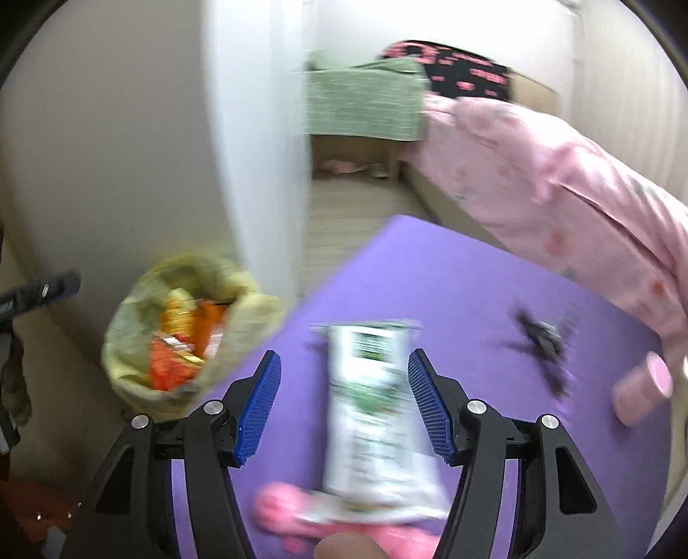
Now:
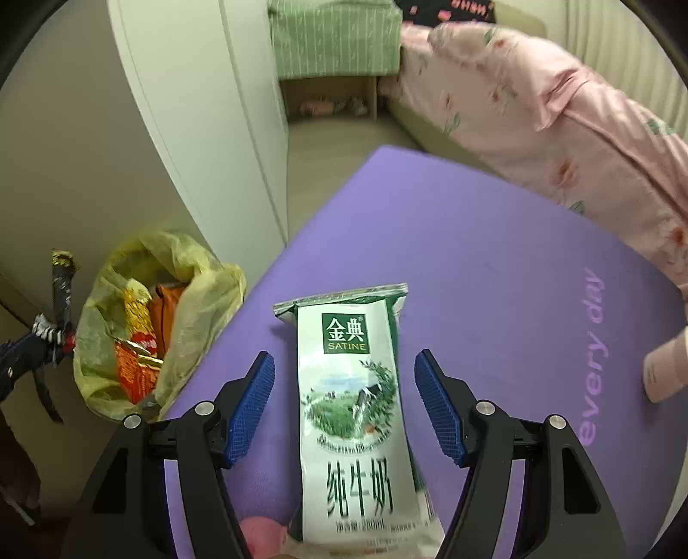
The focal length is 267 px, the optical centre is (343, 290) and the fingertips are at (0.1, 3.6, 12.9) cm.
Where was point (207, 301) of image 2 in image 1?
[253, 316]
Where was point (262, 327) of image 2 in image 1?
[297, 340]
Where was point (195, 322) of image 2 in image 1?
[242, 329]
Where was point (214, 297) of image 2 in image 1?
[258, 314]
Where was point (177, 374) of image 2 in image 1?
[224, 367]
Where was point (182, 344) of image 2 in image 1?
[229, 344]
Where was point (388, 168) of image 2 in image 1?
[406, 233]
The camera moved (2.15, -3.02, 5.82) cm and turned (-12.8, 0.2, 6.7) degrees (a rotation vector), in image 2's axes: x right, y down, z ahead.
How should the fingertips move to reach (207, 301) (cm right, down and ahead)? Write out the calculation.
Same point in image 1: (253, 316)
Lens distortion: too large to triangulate
Estimated depth ≈ 19.3 cm
Right of the camera ≈ -10.7 cm
Down from the camera ≈ 0.9 cm
From the fingertips = (right, down, depth) - fingertips = (-10.7, 0.9, 19.3) - (0.1, 3.6, 12.9) = (-10.8, -2.7, 6.4) cm
Between the fingers? no
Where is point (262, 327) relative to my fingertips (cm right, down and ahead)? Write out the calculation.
Same point in image 1: (297, 340)
Lens distortion: small
With the camera's turn undone = (297, 340) rotated by (12.8, -0.2, -6.7) degrees = (299, 285)
Shift in y = 285 - 327 = -42 px
Pixels from centre = 285 - 290 = -5 px
Depth = (focal length · move down - pixels from centre · move ahead) / shift = (267 · (-3.02) - (-5) · 5.82) / (-42) = (-806.34 - (-29.1)) / (-42) = -777.24 / (-42) = 18.5 cm
Right of the camera ≈ -5.8 cm
Down from the camera ≈ 2.7 cm
From the fingertips = (right, down, depth) - fingertips = (-5.8, 2.7, 18.5) - (0.1, 3.6, 12.9) = (-5.9, -0.9, 5.6) cm
Between the fingers? no
